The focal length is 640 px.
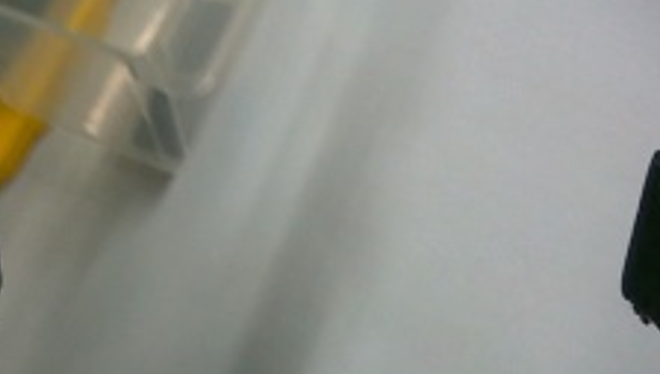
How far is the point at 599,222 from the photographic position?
245mm

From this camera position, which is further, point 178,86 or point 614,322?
point 614,322

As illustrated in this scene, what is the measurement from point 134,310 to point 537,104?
17.1 cm

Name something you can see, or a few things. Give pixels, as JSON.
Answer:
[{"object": "drawer", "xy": [142, 45]}]

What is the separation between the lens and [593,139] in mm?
256

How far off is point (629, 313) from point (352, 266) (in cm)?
9.5

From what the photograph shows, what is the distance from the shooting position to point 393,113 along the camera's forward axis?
0.253 metres

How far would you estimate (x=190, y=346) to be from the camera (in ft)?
0.709

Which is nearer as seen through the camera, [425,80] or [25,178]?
[25,178]

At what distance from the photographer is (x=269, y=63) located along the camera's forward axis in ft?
0.837

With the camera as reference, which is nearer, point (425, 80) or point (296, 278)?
point (296, 278)

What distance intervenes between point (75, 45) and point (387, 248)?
13.3 cm

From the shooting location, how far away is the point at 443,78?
26.0 cm

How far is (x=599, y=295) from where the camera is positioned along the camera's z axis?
0.236 m

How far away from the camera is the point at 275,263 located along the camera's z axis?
8.99 inches

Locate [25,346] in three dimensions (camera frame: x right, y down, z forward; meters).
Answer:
(-0.105, 0.055, 0.210)

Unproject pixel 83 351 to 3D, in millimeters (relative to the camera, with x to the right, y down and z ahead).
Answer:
(-84, 56, 212)

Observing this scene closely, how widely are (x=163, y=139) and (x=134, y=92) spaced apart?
0.035 metres
